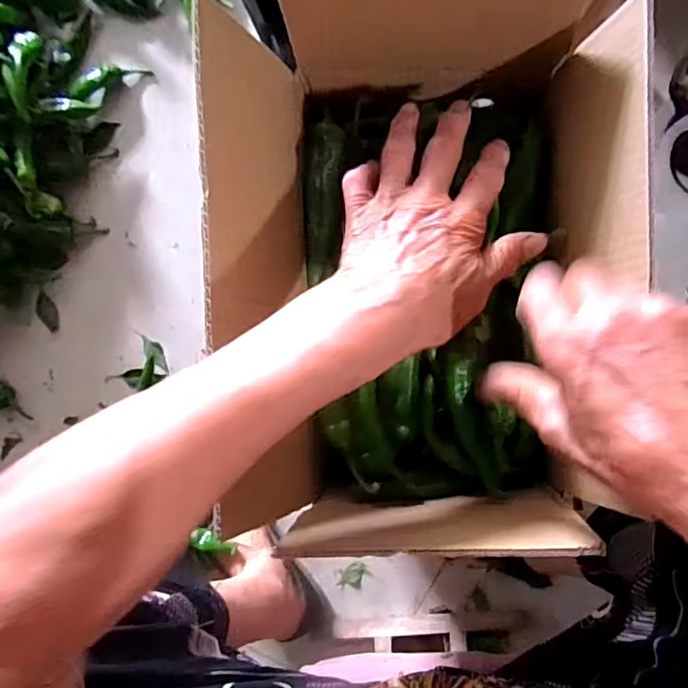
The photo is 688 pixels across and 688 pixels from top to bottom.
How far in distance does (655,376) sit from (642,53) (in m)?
0.185

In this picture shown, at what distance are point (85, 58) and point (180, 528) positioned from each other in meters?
0.694

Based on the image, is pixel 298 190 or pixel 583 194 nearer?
pixel 583 194

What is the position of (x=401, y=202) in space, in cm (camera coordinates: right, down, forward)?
(3.7, -7.7, 32.1)

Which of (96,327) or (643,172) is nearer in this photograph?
(643,172)

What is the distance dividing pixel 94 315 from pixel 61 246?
84 mm

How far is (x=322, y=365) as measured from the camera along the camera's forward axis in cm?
25.7

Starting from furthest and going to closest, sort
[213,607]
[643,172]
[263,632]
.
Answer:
[263,632] → [213,607] → [643,172]

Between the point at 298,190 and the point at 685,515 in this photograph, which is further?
the point at 298,190

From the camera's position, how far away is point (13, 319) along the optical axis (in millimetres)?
729

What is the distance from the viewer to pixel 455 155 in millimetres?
343

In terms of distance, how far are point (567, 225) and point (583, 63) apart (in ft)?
0.312

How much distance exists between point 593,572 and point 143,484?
42.8 cm

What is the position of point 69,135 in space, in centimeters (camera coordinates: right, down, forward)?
(-30.5, -23.4, 74.0)

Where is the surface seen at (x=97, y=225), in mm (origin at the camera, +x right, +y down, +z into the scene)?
(-278, -132, 738)

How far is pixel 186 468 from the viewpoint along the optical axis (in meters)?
0.228

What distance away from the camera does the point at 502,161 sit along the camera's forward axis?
13.72 inches

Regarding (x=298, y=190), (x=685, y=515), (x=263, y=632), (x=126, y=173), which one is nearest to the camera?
(x=685, y=515)

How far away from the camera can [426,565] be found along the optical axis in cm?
68.5

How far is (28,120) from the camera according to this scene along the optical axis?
2.240 feet

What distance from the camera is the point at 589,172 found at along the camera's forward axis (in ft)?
1.092

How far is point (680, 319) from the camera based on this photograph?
228mm
